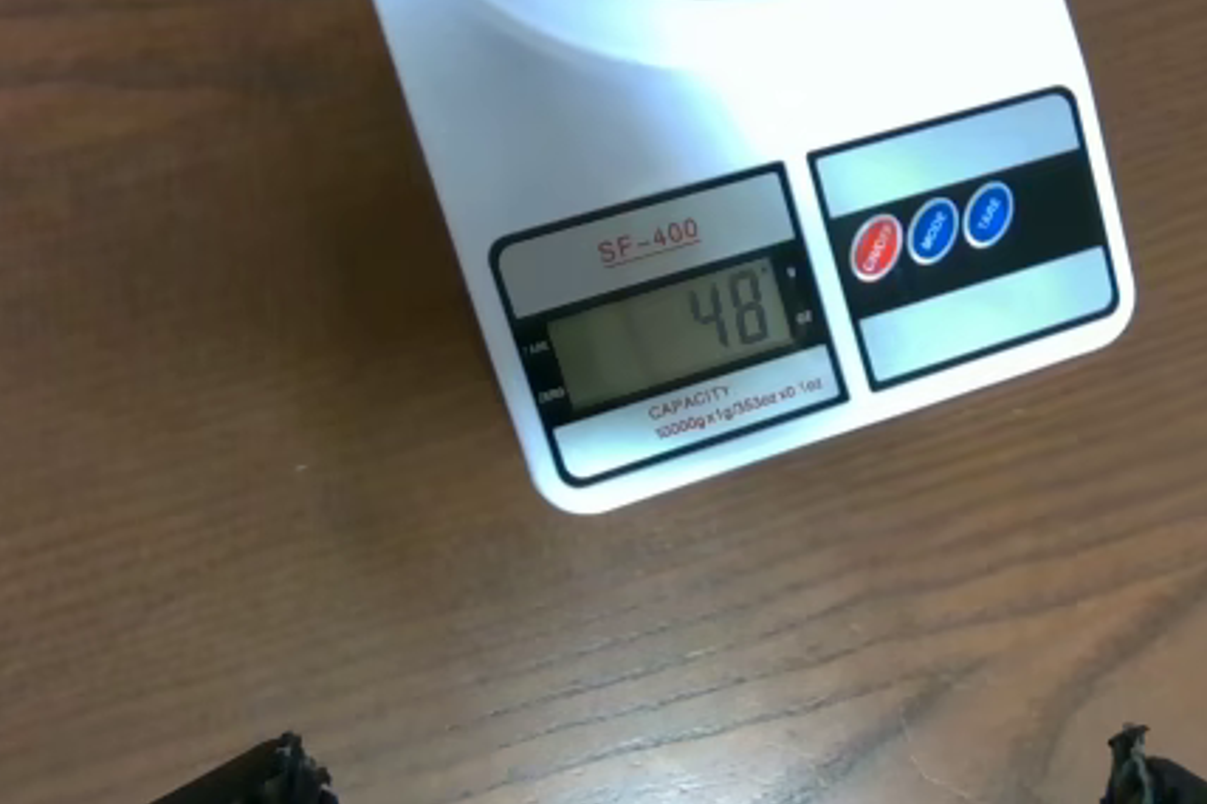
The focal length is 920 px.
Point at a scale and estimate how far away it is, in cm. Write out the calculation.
Position in the image: (776, 176)
Endpoints: (459, 252), (1079, 52)
Size in the image = sqrt((1079 - 459)^2 + (252 - 52)^2) = 651 px
Physical size ≈ 15.1 cm
Depth = focal length * physical size / size in the image = 920 * 15.1 / 651 = 21.3 cm
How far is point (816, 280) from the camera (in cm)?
20.7
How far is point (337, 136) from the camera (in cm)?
20.7
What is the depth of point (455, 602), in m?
0.21
